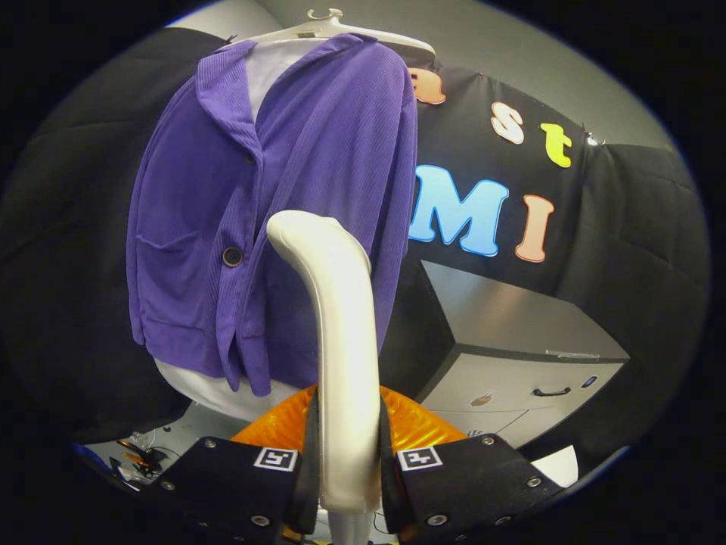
### Find out if the dark round button seen at [231, 256] is farther than 15 cm from the camera
Write 1 for yes and 0 for no.
1

### distance the dark round button seen at [231, 256] and the garment steamer seen at [339, 333]
Measure in centimetres.
~16.6 cm

### What's the depth of the garment steamer seen at [339, 333] in this frame? Measure in centimetres.
~11.6 cm

### Which is nearer in depth, the purple ribbed cardigan seen at [302, 166] or the boxy grey cabinet seen at [521, 364]?
The purple ribbed cardigan

### How far from the camera would you say pixel [373, 253] is? Measure in centimetres.
~27.7 cm

### Depth of pixel [529, 246] from the viewer? Measure in centimetres.
~83.6 cm

### What's the depth of pixel [347, 207] in this frame? Measure in centimetres.
~24.2 cm

### Estimate the distance from the camera to pixel [502, 257]. Measure in centimetres.
~84.9 cm

